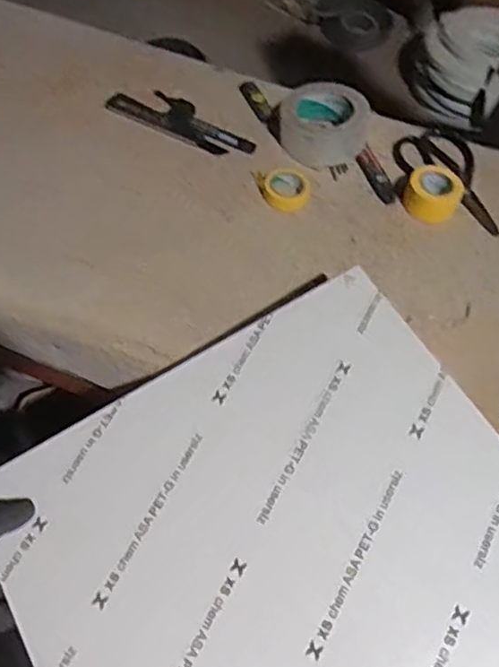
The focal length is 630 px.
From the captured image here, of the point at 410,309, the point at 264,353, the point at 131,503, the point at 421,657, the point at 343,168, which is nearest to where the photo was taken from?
the point at 421,657

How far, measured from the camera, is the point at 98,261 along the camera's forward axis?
0.732 m

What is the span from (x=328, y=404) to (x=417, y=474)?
0.102m

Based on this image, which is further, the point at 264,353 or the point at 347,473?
the point at 264,353

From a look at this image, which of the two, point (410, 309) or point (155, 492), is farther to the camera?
point (410, 309)

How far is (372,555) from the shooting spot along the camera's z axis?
53.0 cm

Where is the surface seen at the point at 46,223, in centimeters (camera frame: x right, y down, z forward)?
(-24.6, -13.3, 76.4)

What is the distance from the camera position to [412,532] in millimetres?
536

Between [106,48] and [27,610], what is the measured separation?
0.749 m

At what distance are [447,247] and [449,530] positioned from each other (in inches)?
14.81

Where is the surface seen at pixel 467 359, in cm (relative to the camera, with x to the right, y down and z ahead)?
(23.8, 2.9, 69.7)

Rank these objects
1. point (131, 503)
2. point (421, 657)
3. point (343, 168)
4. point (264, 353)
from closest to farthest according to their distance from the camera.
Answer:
point (421, 657)
point (131, 503)
point (264, 353)
point (343, 168)

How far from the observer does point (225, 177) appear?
0.821 metres

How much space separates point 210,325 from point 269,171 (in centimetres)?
24.3

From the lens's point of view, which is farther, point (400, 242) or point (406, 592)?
point (400, 242)

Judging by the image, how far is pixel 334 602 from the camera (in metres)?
0.516

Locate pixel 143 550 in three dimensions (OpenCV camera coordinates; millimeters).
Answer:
(-93, 191, 544)

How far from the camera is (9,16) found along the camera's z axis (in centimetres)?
92.4

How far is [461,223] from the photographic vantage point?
0.804m

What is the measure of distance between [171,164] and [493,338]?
1.476 ft

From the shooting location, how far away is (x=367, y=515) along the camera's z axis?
545 millimetres

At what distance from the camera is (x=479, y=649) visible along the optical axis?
0.496 meters

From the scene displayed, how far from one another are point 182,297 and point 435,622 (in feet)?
1.352
